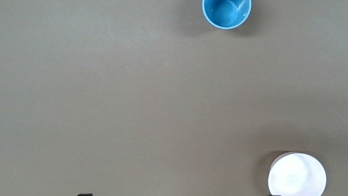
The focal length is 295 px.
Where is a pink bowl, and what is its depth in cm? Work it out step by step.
Pixel: (297, 179)
Opposite edges: (272, 162), (321, 195)
Size in pixels = sqrt((321 - 272)^2 + (195 - 162)^2) = 59 px
True size ≈ 12.8 cm
Distance from the camera = focal length * true size / size in pixels = 295 * 12.8 / 59 = 64.0 cm
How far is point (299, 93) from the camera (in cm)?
62.4
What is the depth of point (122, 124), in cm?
65.4
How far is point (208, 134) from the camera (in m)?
0.65
